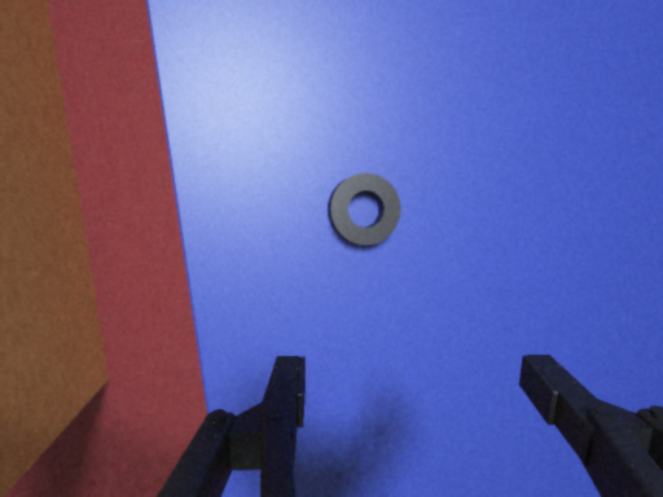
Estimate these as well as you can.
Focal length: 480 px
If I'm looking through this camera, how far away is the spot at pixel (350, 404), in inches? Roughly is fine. 17 in
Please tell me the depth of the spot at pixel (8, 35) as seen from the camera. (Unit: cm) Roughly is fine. 96 cm
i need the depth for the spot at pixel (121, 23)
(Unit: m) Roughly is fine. 1.25 m
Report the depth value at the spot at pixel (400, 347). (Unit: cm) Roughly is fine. 44 cm
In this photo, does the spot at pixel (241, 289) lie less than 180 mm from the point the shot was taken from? no
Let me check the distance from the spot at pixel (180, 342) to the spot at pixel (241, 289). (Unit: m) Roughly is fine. 0.98 m
